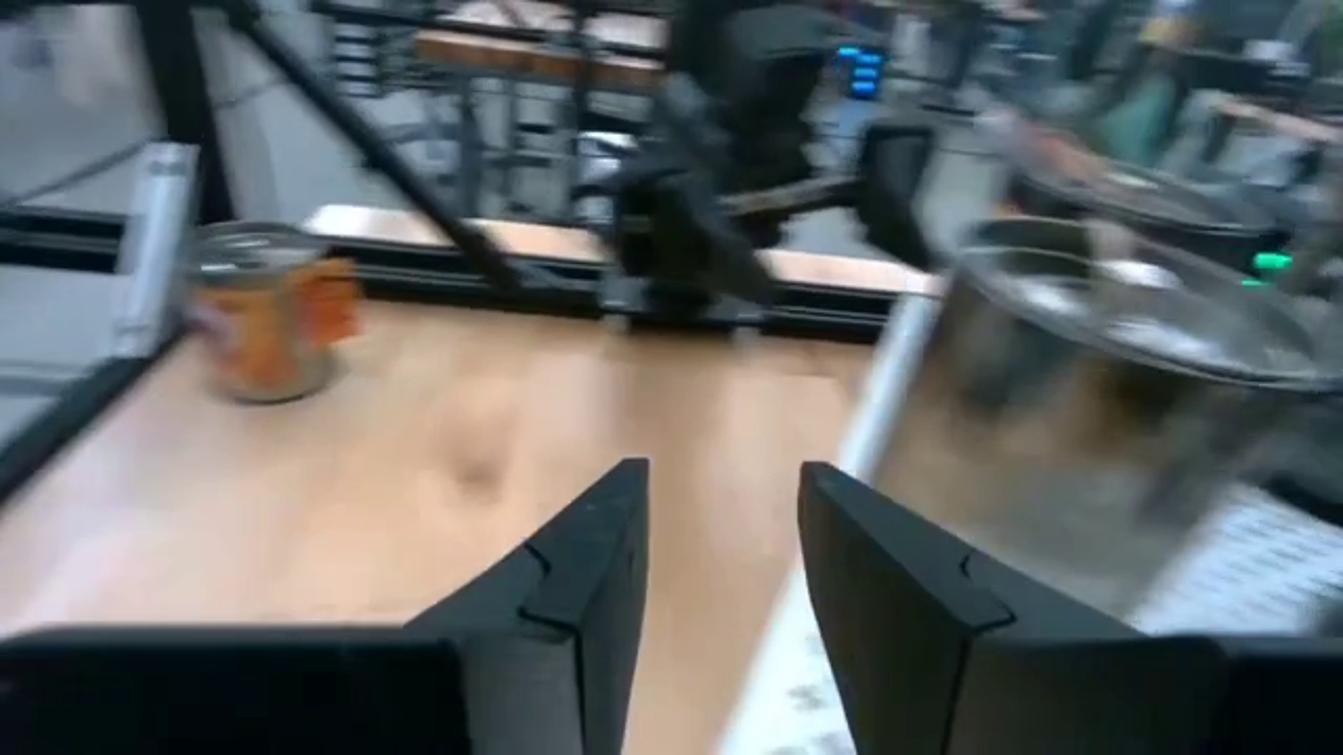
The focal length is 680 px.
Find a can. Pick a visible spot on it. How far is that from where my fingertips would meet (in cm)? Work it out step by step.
Where the fingertips would meet: at (735, 491), depth: about 10.9 cm
Can: at (273, 359), depth: about 40.1 cm
Forward = object depth - fingertip depth = 40.1 - 10.9 = 29.2 cm
Right of the fingertips: about -24.4 cm
Down from the fingertips: about -2.8 cm
Straight-line distance = sqrt(forward^2 + right^2 + down^2) = sqrt(29.2^2 + (-24.4)^2 + (-2.8)^2) = 38.2 cm
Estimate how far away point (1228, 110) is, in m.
3.145
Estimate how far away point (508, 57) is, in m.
1.570
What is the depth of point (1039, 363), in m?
0.137
